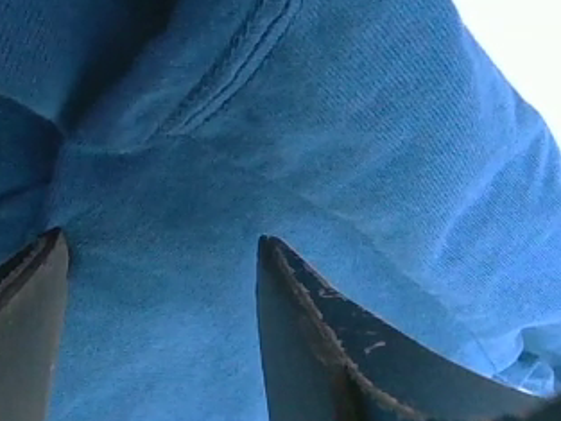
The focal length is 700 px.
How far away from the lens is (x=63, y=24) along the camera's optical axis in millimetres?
105

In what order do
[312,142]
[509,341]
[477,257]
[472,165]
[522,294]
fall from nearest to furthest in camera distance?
1. [312,142]
2. [472,165]
3. [477,257]
4. [522,294]
5. [509,341]

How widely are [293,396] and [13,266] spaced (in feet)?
0.17

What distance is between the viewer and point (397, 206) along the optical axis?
16.1 centimetres

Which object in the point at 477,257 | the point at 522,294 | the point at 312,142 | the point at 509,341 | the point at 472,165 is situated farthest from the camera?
the point at 509,341

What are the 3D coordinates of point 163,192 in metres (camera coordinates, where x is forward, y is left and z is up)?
(0.138, 0.023, 0.004)

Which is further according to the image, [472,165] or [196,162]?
[472,165]

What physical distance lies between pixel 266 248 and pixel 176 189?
0.02 m

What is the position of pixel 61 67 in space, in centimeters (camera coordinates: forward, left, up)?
(10.8, 3.5, 2.3)

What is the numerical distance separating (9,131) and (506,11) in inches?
4.36

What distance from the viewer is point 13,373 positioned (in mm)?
106

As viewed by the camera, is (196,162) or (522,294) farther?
(522,294)

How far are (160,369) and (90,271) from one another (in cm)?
4.4

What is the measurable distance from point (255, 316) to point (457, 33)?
0.08 meters

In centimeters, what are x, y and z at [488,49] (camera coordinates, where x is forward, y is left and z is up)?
(16.7, -4.8, 3.8)

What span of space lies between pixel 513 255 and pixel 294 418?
126 mm

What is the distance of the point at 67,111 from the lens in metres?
0.11

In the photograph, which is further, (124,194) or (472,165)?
(472,165)

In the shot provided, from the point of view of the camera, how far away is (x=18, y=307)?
107 mm

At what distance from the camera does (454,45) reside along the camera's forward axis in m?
0.14

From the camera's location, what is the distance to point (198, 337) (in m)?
0.17

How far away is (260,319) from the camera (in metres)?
0.14

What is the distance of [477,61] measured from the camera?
149mm
